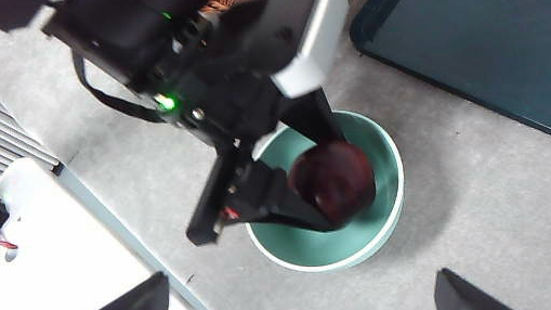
which way to slide the dark tray at (515, 15) so it lines up with the gripper, left or right in the photo?
(1) left
(2) right
1

Which lateral direction should the end effector move to get clear of the plum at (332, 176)?
(1) right
(2) left
2

Does moving the gripper forward 0.2 meters result in the fingertips passing the dark tray at (515, 15)?
(1) Yes
(2) No
2

